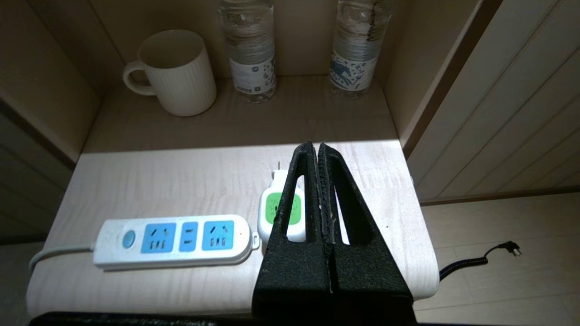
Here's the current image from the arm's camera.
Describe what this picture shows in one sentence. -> A black gripper reaches over a pale wooden surface holding a white power strip with blue sockets and a white adapter with a green face, with a mug and two clear bottles behind them.
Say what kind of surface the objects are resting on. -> They are on a light, wood-look surface of a small piece of furniture.
Need depth of point <192, 249> from the camera. Measure in inches. -> 12.8
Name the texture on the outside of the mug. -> Vertical ridges
